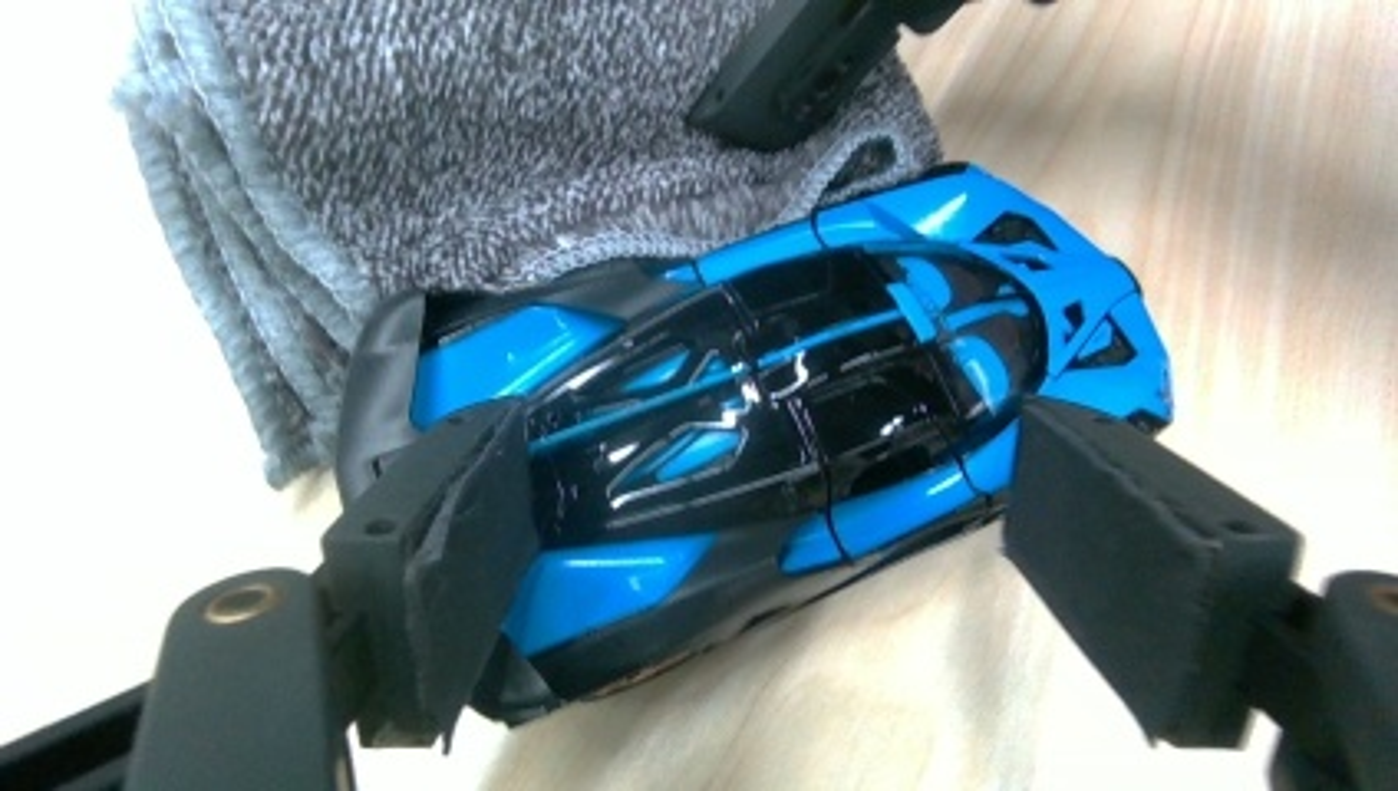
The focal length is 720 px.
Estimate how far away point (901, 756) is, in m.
0.120
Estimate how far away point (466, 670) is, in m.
0.074
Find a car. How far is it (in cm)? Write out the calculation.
Position in the image: (773, 387)
Endpoints: (681, 261), (830, 587)
Apparent size = sqrt((830 - 681)^2 + (587 - 261)^2) = 358 px
Actual size: about 6.0 cm
Depth = focal length * actual size / apparent size = 720 * 6.0 / 358 = 12.1 cm
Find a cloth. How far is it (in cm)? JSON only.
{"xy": [433, 143], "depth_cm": 12.4}
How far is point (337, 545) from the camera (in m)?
0.063
